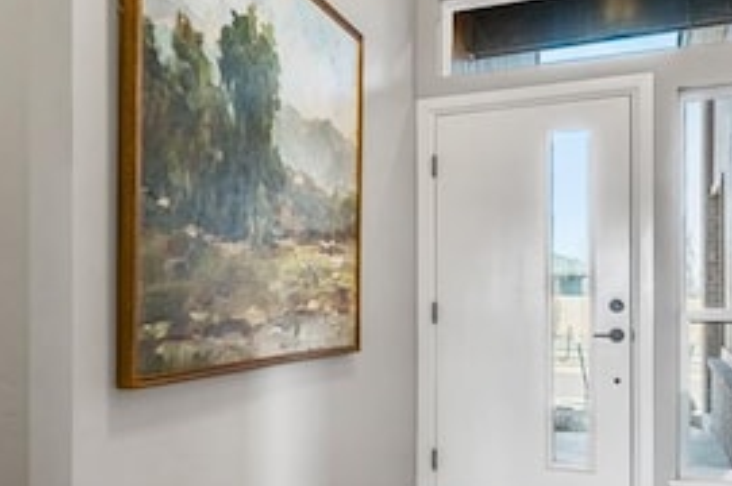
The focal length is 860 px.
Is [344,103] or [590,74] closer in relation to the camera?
[344,103]

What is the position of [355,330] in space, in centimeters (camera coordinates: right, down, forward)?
(-5, 32, 318)

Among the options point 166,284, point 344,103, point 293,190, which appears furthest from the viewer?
point 344,103

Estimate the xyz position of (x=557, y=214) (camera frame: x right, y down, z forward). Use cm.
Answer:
(83, -12, 406)

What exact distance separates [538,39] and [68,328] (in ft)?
10.2

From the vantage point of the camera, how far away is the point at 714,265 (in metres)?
3.92

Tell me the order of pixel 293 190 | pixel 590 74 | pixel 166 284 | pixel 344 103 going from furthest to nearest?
pixel 590 74 > pixel 344 103 > pixel 293 190 > pixel 166 284

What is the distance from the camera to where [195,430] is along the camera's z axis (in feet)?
6.94

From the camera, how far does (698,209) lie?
12.9 ft

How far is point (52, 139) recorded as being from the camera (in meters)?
1.70

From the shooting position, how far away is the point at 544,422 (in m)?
4.04

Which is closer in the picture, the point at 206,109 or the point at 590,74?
the point at 206,109

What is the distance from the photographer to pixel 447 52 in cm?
427

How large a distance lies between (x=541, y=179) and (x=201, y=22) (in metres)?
2.29

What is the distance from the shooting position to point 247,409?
2.38 meters

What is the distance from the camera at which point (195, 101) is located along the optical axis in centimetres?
210

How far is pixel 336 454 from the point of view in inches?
121

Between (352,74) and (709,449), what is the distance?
221 centimetres

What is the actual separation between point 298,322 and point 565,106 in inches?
77.4

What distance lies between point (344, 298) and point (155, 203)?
4.10ft

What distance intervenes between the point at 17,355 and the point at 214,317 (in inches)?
20.2

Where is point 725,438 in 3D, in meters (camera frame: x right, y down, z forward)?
(1.48, 0.83, 3.89)
